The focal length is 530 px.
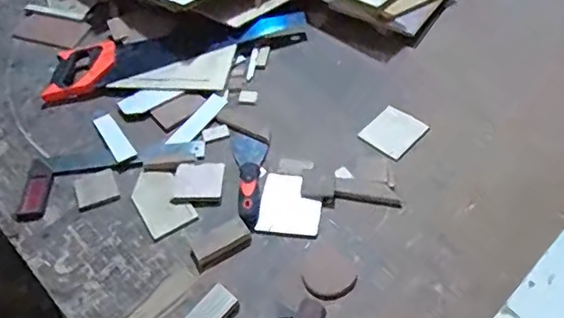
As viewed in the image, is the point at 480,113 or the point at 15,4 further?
the point at 15,4

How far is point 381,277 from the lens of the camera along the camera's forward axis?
0.73m

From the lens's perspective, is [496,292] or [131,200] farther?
[131,200]

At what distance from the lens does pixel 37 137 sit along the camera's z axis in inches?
38.40

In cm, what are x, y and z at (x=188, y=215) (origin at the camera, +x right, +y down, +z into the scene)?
(-14.5, 8.7, 81.3)

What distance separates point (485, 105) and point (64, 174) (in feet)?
2.36

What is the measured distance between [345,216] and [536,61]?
0.44 metres

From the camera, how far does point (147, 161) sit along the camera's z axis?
890 mm

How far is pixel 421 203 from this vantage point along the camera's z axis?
2.649 feet

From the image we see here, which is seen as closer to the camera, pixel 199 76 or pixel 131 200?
pixel 131 200

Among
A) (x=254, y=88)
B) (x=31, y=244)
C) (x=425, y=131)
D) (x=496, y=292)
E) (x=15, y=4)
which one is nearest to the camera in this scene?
(x=496, y=292)

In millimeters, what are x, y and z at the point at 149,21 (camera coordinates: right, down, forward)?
(-275, -284, 1094)

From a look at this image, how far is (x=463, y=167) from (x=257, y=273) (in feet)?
1.20

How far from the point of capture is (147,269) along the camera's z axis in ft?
2.52

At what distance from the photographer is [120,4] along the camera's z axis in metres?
1.09

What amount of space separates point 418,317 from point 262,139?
1.262ft

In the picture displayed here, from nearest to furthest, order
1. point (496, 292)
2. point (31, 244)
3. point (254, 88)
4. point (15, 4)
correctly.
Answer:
point (496, 292), point (31, 244), point (254, 88), point (15, 4)

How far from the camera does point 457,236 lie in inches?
30.05

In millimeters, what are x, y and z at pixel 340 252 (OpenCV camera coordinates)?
(84, 135, 766)

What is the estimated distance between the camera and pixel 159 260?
2.541 feet

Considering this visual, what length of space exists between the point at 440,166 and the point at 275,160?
26.2 cm

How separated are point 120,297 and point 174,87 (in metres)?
0.42

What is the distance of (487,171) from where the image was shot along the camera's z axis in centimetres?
83.0
